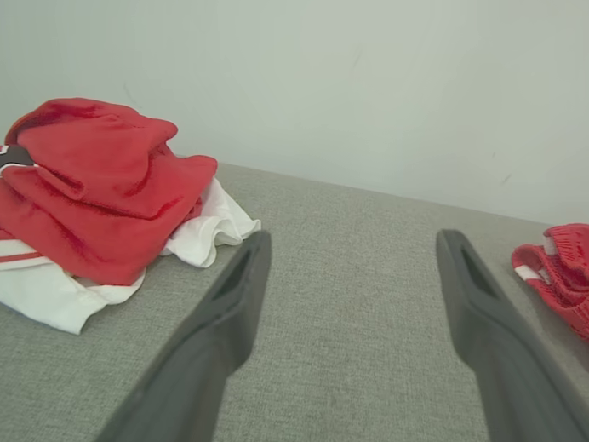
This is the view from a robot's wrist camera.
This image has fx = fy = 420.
**How far does the spot at pixel (245, 434) lie from the point of view of this shot?**
20.1 centimeters

**Estimate how far from the lens the spot at pixel (549, 424) is.**
5.5 centimeters

**Let me know the depth of the spot at pixel (422, 295).**
29.6 centimeters

**The spot at pixel (552, 244): less than 13 centimeters from camera? Write 1 for yes and 0 for no.**
0

**What margin of depth does the spot at pixel (417, 60) have over the spot at pixel (240, 433)?**
36.4 centimeters

**how far away is the spot at pixel (143, 249) from the camera in this shot**
28.4 centimeters

**How much is the distance from the spot at pixel (143, 249) to the spot at pixel (245, 434)?**
14.0 centimeters

